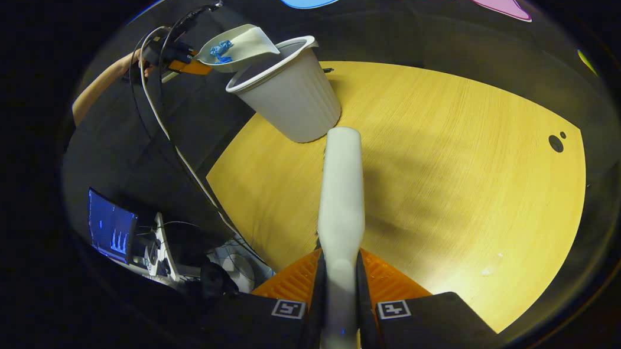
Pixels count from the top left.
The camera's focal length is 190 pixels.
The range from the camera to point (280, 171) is 47.0cm.
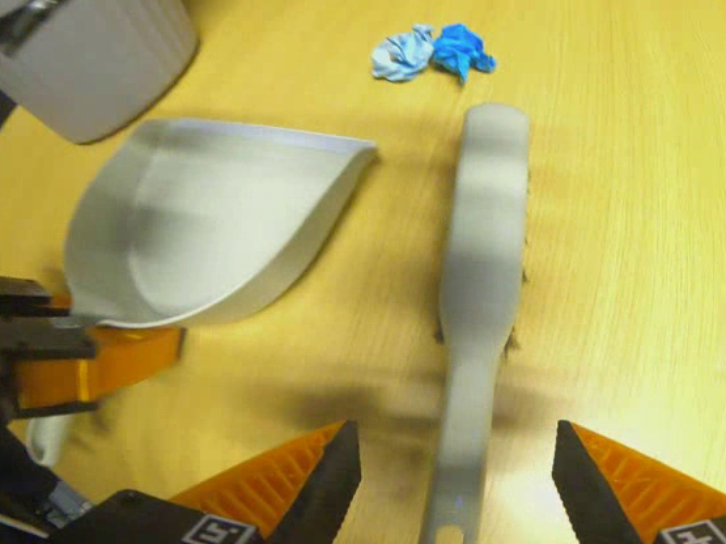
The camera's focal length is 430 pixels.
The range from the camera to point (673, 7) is 26.3cm.
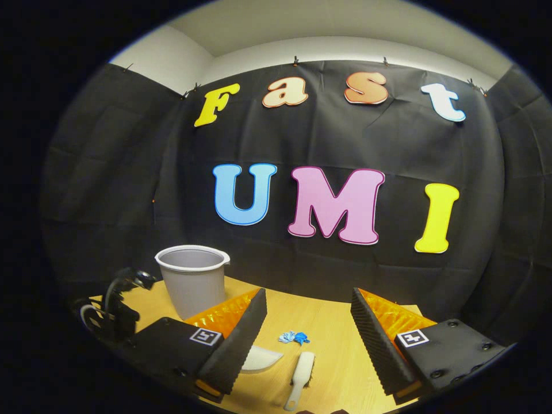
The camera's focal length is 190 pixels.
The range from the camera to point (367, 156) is 57.3cm.
